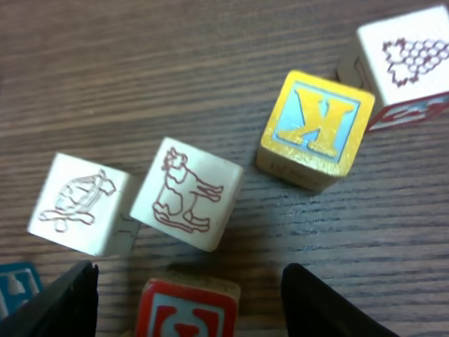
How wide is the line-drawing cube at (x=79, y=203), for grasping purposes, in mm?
My estimate is 37 millimetres.
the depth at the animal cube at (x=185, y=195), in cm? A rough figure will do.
The camera is 10 centimetres from the animal cube at (x=185, y=195).
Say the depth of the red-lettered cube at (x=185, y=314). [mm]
Roughly 91 millimetres from the viewpoint.
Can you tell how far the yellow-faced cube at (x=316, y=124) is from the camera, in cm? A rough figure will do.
Around 10 centimetres.
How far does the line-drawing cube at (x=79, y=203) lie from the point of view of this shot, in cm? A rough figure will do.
11 centimetres or so.
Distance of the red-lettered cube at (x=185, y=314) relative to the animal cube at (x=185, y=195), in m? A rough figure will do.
About 0.04 metres apart.
